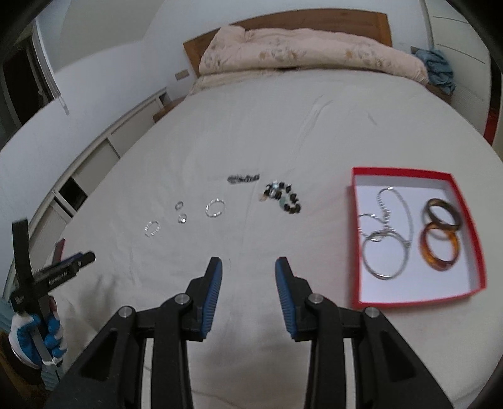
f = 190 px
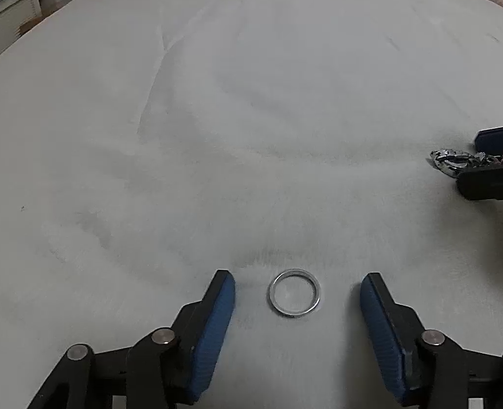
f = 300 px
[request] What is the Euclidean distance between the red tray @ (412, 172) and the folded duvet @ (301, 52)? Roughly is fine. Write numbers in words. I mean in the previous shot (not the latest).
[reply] One hundred twelve centimetres
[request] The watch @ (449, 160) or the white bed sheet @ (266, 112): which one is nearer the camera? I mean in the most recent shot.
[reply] The watch
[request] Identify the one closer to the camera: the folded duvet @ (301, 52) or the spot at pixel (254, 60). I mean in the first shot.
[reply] The folded duvet @ (301, 52)
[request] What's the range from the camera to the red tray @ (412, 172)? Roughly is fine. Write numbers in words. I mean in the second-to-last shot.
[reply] Twenty-three centimetres
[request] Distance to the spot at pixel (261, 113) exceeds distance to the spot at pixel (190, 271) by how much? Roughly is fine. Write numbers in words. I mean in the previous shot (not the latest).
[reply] Thirty-two centimetres
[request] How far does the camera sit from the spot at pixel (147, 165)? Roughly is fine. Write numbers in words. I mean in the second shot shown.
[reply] Seventeen centimetres
